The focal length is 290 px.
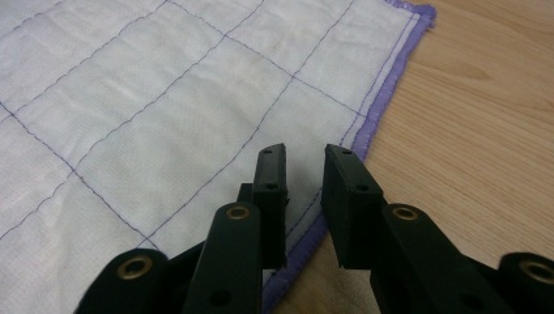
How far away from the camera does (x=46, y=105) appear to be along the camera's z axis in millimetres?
129

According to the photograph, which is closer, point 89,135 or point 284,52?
point 89,135

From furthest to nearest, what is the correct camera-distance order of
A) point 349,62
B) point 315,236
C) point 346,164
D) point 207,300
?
point 349,62 → point 315,236 → point 346,164 → point 207,300

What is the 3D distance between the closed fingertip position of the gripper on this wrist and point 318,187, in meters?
0.011

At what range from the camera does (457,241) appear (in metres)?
0.108

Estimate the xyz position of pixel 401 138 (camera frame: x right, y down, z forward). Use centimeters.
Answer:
(5.7, -0.8, 12.9)

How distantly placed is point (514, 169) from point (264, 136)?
11.1 cm

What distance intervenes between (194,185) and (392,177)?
0.082 metres

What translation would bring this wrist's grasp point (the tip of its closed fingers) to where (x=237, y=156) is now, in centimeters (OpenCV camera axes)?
(-2.5, -0.7, 0.6)

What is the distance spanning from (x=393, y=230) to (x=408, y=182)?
64 millimetres

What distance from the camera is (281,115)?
13.2 cm

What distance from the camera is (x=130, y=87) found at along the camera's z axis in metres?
0.133

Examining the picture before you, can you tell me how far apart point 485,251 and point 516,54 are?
0.123 m

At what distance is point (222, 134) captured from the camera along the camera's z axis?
0.400 ft

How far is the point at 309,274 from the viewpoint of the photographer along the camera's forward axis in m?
0.100

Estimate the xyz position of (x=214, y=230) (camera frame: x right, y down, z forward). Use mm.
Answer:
(-14, 17, 65)

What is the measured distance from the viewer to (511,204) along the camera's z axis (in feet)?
0.380

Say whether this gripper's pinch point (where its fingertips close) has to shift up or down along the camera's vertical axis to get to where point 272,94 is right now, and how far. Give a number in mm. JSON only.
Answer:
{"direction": "up", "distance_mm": 36}

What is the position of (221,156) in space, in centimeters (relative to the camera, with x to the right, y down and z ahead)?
(-2.3, 0.0, 11.8)

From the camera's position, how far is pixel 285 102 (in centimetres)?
13.6

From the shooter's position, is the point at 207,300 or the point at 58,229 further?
the point at 58,229

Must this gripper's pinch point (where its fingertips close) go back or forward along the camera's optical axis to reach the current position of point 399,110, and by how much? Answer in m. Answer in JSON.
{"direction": "forward", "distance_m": 0.025}

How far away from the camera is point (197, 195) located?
110mm

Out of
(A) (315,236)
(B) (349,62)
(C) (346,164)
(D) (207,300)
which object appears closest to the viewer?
(D) (207,300)

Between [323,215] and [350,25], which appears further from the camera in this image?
[350,25]

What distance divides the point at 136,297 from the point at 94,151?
0.280ft

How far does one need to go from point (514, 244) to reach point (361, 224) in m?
0.080
